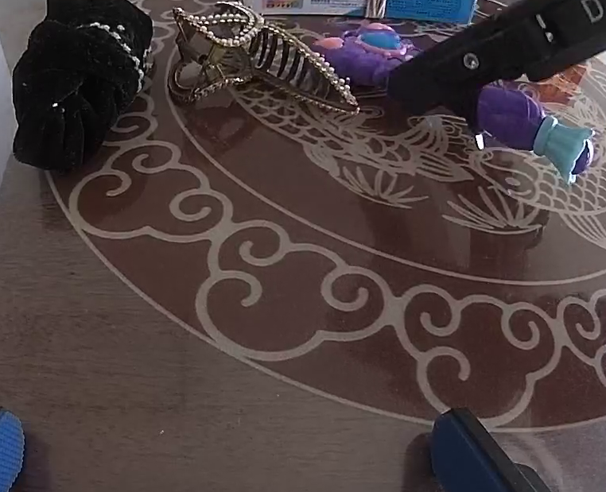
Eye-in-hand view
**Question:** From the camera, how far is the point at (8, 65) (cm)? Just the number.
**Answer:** 20.8

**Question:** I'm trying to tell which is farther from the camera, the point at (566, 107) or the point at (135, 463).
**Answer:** point at (566, 107)

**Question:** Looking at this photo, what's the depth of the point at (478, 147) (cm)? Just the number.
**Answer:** 19.8

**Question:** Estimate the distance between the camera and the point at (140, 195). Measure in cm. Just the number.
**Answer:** 15.8

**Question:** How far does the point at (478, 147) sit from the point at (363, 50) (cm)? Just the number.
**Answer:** 6.3

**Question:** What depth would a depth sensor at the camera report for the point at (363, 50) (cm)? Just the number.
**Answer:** 19.9

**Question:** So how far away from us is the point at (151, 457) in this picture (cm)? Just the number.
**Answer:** 10.6

